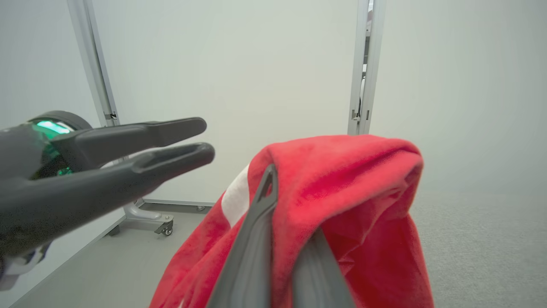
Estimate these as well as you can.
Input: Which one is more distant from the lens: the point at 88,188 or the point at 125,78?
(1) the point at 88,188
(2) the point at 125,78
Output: (2) the point at 125,78
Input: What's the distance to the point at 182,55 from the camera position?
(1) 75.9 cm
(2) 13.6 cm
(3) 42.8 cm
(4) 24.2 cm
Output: (1) 75.9 cm
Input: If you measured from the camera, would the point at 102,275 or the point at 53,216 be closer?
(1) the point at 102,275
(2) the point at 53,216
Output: (2) the point at 53,216
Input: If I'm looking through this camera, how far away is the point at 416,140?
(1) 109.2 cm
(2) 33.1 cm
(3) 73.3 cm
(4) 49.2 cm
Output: (3) 73.3 cm
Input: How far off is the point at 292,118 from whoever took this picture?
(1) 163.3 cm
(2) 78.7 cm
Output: (2) 78.7 cm
